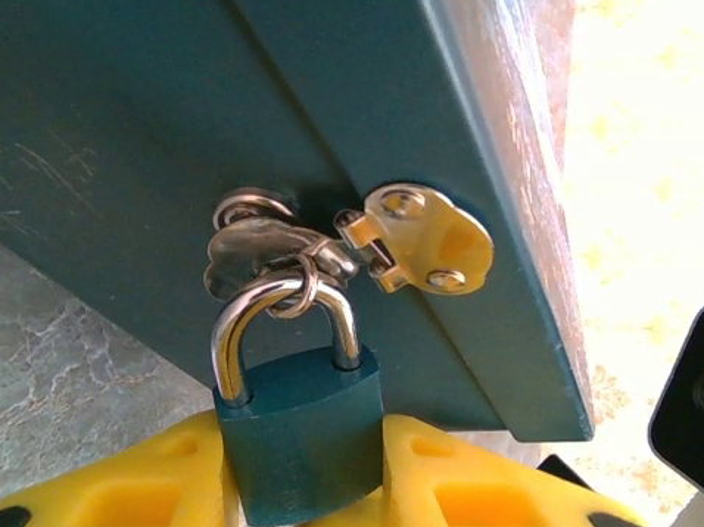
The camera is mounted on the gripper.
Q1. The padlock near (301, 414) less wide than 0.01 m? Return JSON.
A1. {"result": false}

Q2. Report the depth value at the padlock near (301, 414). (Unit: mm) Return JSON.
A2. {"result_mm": 77}

